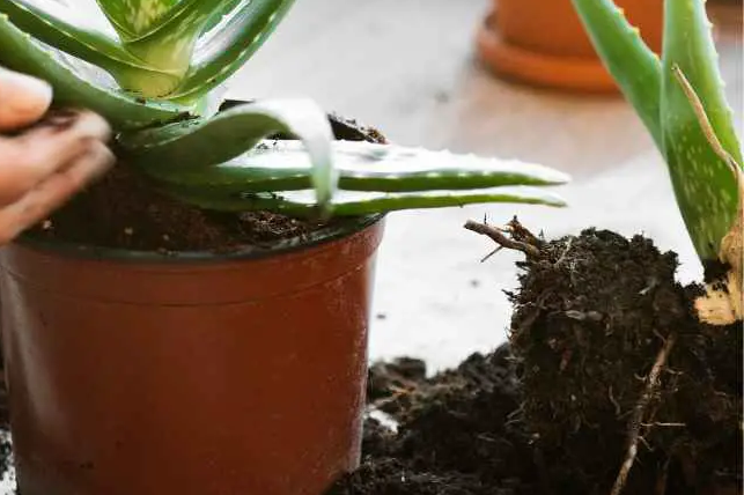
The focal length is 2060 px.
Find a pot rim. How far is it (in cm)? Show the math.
Location: (204, 257)
Edges: (13, 243), (388, 212)
Apparent size = sqrt((388 - 13)^2 + (243 - 212)^2) = 376 px
True size: about 12.4 cm
Depth = focal length * true size / apparent size = 2060 * 12.4 / 376 = 67.9 cm
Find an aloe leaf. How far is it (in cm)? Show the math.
Location: (361, 171)
Edges: (149, 171), (566, 178)
Apparent size = sqrt((566 - 149)^2 + (178 - 171)^2) = 417 px
True size: about 13.3 cm
Depth = focal length * true size / apparent size = 2060 * 13.3 / 417 = 65.7 cm
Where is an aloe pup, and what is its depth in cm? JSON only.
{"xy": [675, 108], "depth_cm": 71.3}
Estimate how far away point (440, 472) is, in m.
0.778
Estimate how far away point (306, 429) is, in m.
0.718
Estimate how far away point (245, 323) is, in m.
0.685
